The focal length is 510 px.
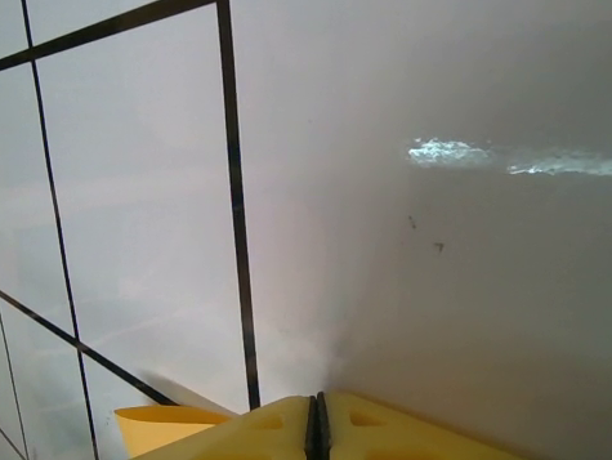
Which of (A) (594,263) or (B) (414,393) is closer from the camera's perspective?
(A) (594,263)

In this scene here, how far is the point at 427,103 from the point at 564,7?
20 mm

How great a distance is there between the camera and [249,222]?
102 millimetres

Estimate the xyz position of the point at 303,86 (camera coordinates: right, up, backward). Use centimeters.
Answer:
(0.0, 2.4, -8.5)

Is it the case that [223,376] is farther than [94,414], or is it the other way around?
[94,414]

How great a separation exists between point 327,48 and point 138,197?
72 millimetres

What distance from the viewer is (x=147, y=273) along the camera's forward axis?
13.6cm

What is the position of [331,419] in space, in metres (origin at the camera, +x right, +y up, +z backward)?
(0.004, -0.029, -0.077)

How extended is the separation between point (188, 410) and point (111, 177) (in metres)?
0.066

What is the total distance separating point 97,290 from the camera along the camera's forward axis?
6.40 inches

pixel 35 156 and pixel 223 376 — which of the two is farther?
pixel 35 156

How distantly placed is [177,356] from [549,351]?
97 millimetres

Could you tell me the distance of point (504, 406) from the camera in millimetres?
70

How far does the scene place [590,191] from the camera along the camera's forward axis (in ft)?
0.189

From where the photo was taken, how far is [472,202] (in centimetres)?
6.8

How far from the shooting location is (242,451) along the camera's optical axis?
6.9cm

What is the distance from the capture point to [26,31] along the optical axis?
0.162 metres

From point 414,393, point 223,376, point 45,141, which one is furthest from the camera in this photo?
point 45,141

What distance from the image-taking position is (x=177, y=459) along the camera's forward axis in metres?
0.067

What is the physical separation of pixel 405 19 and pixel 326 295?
0.047 m

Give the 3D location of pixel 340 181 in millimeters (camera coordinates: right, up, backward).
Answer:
(6, 8, -83)

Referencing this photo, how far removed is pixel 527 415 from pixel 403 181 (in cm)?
3.6

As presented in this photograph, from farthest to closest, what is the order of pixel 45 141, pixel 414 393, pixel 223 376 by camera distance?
pixel 45 141
pixel 223 376
pixel 414 393
